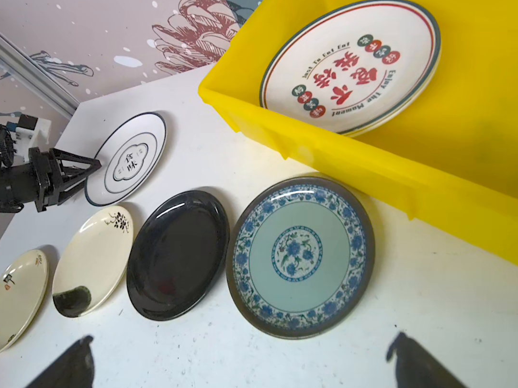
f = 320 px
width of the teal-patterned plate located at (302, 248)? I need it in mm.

Close to 145 millimeters.

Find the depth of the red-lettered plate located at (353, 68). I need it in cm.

About 37.5 centimeters.

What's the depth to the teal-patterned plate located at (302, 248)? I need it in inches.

That's 12.7 inches.

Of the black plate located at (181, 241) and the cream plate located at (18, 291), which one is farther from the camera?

That's the cream plate.

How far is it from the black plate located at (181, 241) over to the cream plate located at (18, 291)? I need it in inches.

Around 13.2 inches, point to point.

